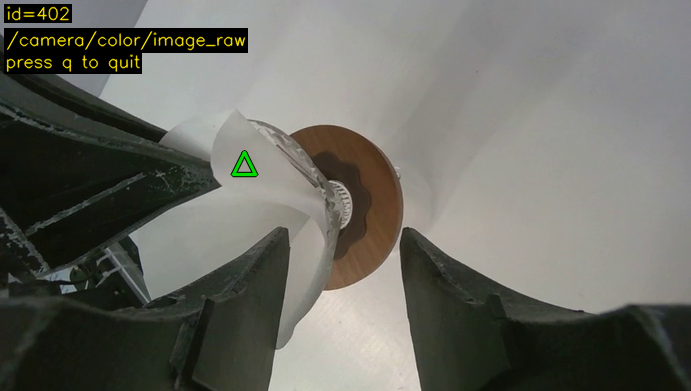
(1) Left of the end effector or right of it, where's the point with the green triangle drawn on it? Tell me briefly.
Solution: Left, no doubt.
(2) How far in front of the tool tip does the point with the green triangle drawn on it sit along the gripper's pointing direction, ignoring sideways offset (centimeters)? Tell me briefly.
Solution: Looks like 1.4 centimetres.
